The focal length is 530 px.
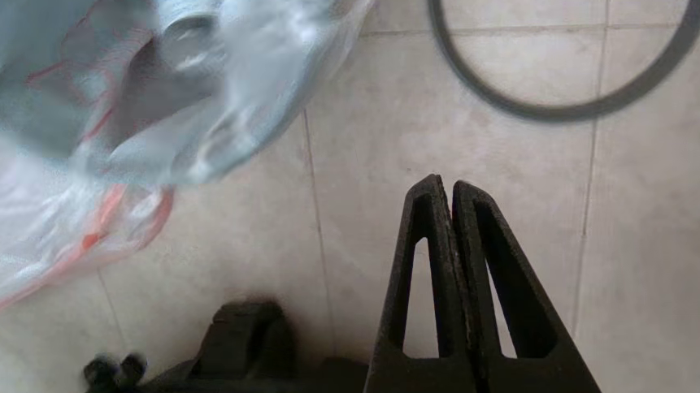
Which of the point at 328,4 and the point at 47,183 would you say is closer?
the point at 328,4

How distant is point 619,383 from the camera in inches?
25.19

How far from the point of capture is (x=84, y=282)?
2.420 feet

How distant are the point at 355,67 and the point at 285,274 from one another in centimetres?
27.3

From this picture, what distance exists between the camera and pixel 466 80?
536 millimetres

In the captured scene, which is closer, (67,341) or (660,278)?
(660,278)

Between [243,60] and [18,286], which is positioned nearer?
[243,60]

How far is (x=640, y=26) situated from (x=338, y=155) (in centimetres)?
33.4

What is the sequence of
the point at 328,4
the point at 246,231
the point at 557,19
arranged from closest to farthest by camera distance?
the point at 328,4
the point at 557,19
the point at 246,231

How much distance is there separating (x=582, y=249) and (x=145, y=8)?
496 mm

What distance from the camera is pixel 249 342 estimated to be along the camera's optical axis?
59.2 cm

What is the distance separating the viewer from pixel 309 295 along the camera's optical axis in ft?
2.233

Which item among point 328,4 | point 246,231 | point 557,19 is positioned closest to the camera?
point 328,4

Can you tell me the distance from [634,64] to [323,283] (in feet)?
1.419

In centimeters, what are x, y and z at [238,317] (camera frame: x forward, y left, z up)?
(62.0, 12.7, -14.1)

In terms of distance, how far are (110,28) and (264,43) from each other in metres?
0.157

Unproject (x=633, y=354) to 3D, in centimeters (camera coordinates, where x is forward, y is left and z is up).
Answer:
(61.9, -36.0, -20.1)

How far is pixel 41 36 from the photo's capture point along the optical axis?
351mm

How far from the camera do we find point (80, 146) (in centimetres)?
34.8

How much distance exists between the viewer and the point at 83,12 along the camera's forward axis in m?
0.375

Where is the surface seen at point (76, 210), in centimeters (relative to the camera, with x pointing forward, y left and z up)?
(57.2, 27.8, -1.5)

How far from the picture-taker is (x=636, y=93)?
1.649ft

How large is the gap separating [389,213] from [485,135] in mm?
143
